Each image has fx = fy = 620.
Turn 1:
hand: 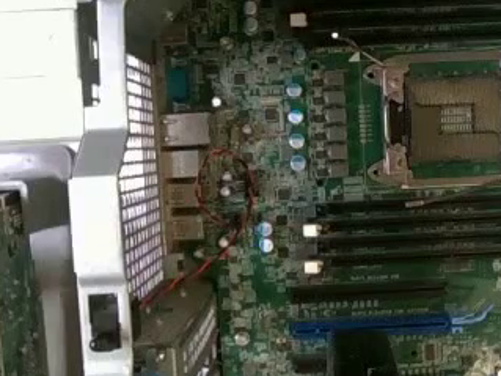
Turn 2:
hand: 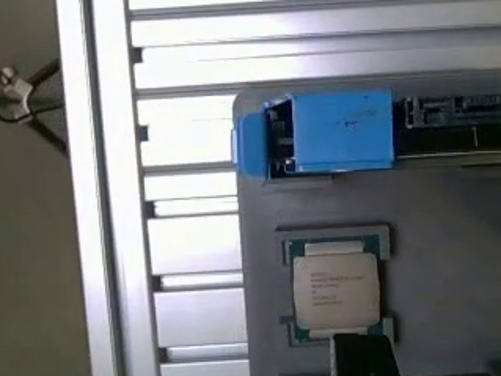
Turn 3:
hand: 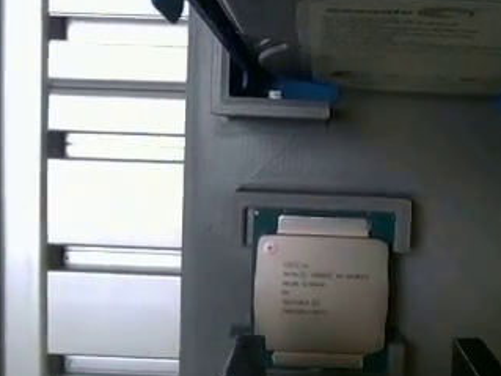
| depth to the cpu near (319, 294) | 191 mm |
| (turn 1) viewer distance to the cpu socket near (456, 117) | 345 mm |
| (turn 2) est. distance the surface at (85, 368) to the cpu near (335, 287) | 1022 mm |
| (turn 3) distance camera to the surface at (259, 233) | 195 mm |
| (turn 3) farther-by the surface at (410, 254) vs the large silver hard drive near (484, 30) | 105 mm |
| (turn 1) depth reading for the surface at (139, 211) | 264 mm |
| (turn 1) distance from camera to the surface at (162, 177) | 332 mm |
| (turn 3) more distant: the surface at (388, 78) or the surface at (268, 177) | the surface at (268, 177) |
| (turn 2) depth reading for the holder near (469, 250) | 307 mm |
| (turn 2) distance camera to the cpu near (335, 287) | 299 mm |
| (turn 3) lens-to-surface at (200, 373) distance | 211 mm |
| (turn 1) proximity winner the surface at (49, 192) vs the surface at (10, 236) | the surface at (10, 236) |
